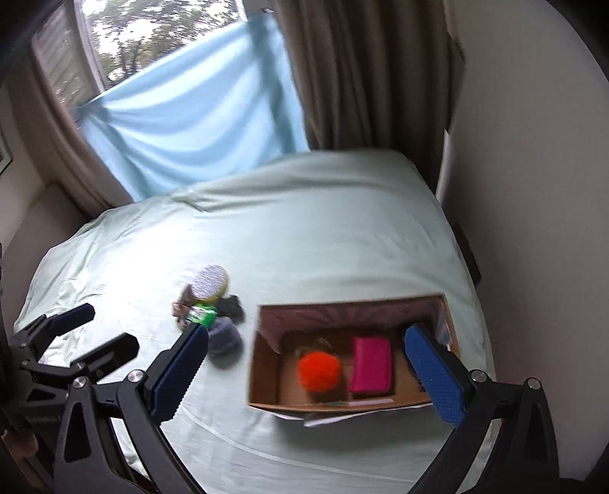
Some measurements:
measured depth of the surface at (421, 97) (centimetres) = 59.9
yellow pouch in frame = 0
